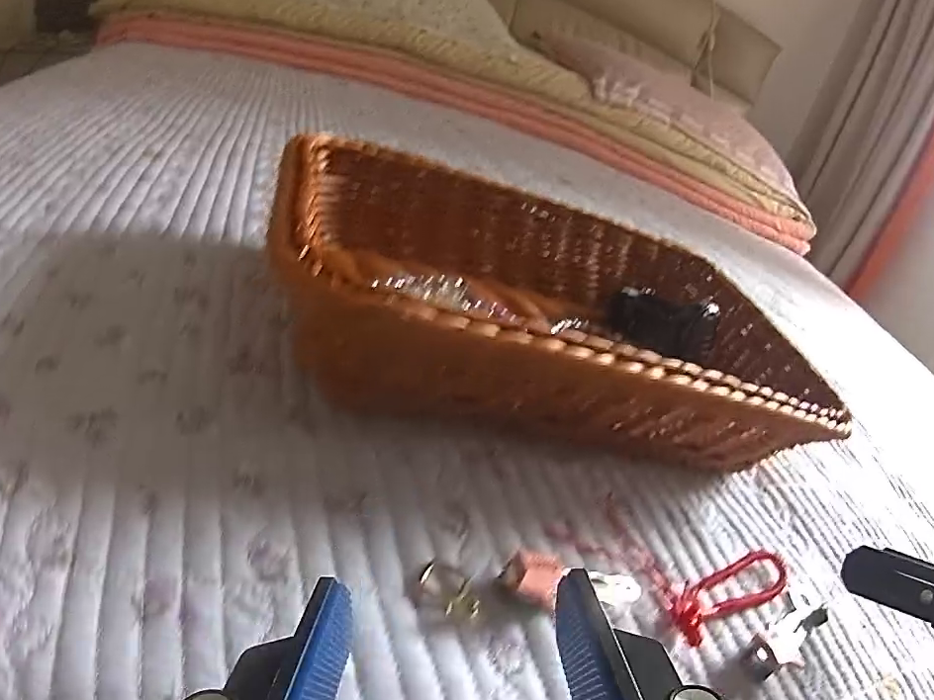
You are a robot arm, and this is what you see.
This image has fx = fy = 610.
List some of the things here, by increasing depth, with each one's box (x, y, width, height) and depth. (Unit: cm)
1. brown wicker basket: [268, 134, 583, 337], 19.1 cm
2. silver metal clip: [745, 592, 83, 87], 19.2 cm
3. red cord loop: [656, 550, 131, 97], 20.1 cm
4. pink pillow: [540, 34, 259, 167], 110.2 cm

